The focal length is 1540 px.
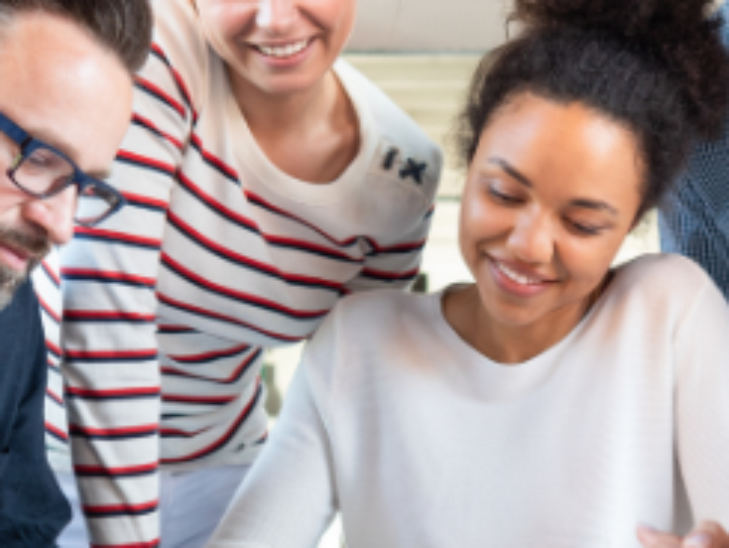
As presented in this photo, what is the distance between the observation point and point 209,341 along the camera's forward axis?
2.13 metres

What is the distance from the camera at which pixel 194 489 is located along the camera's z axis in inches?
89.1

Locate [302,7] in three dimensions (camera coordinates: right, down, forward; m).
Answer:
(-0.07, -0.33, 1.91)

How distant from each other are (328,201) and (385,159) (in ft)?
0.36

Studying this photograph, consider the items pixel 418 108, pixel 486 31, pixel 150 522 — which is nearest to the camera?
pixel 150 522

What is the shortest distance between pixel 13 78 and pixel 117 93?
0.10 metres

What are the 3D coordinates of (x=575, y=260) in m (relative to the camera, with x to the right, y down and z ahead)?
(0.26, -0.02, 1.87)

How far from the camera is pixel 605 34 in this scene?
1981mm

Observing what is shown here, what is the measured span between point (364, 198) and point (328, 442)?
1.05ft

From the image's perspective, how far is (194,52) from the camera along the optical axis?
1.99 metres

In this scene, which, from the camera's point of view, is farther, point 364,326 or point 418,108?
point 418,108

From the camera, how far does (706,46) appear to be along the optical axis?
2.00 metres

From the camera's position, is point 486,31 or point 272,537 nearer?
point 272,537

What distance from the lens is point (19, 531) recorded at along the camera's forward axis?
170 cm

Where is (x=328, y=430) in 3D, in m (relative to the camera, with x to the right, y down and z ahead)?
(-0.04, 0.19, 1.95)

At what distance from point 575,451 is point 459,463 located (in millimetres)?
144

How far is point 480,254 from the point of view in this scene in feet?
6.22

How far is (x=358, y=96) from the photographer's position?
83.3 inches

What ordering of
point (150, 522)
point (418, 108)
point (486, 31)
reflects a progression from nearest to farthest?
point (150, 522), point (486, 31), point (418, 108)

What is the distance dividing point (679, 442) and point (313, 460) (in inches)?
17.8

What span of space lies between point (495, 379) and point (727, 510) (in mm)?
330

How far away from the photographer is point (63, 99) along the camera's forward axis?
1.56 meters

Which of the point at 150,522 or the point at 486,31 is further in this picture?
the point at 486,31
